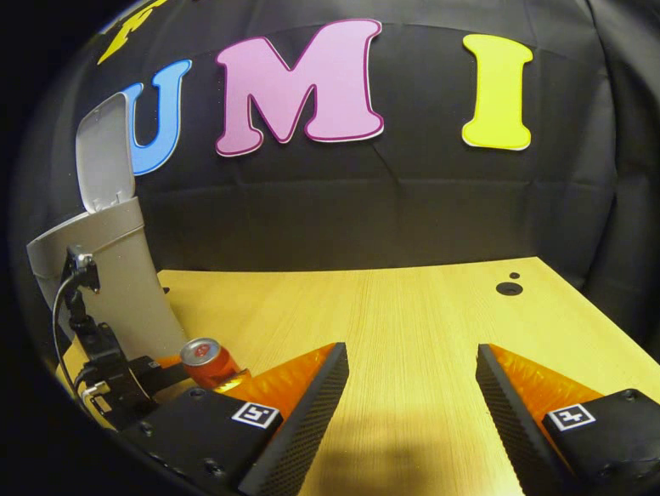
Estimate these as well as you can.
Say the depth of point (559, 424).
4.2 centimeters.

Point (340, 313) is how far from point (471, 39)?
70.7 centimeters.

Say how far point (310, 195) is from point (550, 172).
58.2 centimeters.

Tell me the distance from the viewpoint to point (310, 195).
57.7 centimeters.

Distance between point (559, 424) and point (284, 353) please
41.4 centimeters.

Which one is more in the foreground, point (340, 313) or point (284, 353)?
Point (284, 353).

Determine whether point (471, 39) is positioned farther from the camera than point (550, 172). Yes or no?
No.

